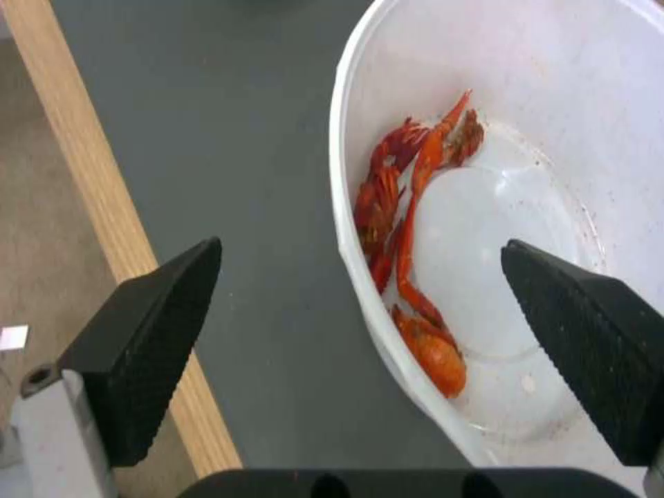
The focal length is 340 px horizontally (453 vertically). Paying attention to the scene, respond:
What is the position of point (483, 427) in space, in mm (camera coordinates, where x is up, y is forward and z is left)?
(-85, 208, -94)

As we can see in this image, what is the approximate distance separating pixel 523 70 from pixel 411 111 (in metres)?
0.082

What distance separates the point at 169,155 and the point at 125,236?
5.3 centimetres

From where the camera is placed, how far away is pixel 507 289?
0.236 metres

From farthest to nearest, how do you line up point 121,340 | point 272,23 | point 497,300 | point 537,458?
1. point 272,23
2. point 497,300
3. point 537,458
4. point 121,340

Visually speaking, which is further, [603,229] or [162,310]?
[603,229]

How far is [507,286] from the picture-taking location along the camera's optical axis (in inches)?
9.33

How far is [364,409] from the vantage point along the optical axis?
0.668 feet

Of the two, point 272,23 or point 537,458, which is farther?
point 272,23

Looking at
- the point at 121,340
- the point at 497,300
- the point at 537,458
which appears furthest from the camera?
the point at 497,300

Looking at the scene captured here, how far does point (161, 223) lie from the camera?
22.7 centimetres

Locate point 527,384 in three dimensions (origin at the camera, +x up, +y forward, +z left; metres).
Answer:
(-0.069, 0.218, -0.128)

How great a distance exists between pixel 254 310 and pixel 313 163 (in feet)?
0.307

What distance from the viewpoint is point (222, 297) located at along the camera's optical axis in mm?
216

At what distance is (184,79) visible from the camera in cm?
26.7

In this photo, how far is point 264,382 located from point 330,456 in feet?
0.166

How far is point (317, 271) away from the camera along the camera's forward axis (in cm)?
22.8

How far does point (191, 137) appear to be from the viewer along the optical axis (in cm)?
25.1

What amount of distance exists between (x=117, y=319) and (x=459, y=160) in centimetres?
24.2

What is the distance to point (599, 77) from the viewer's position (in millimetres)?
221

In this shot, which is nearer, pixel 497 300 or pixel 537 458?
pixel 537 458

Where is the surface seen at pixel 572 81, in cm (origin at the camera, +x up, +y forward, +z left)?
(8.5, 23.0, -16.6)

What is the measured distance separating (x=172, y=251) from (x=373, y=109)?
148 mm
